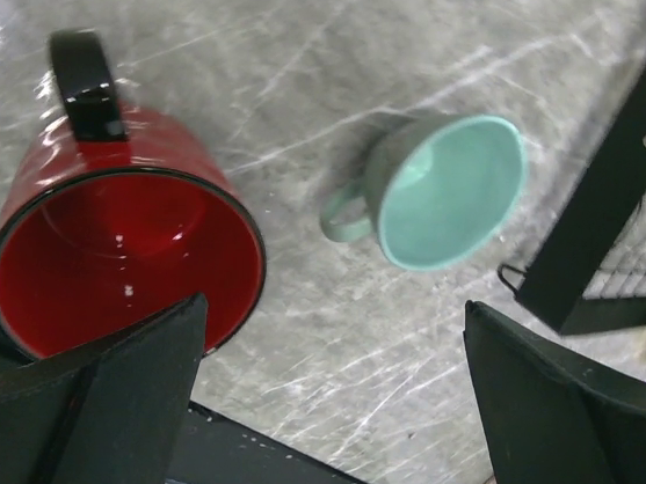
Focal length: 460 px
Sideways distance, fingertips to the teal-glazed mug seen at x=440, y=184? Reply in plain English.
The off-center distance of the teal-glazed mug seen at x=440, y=184 from the gripper centerline is 6cm right.
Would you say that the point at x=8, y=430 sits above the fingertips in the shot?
No.
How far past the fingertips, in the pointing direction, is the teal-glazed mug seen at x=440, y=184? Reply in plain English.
The axial distance from the jaws to the teal-glazed mug seen at x=440, y=184 is 14cm.
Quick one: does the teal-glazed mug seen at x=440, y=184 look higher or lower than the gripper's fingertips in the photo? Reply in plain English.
In the photo, the teal-glazed mug seen at x=440, y=184 appears higher than the gripper's fingertips.
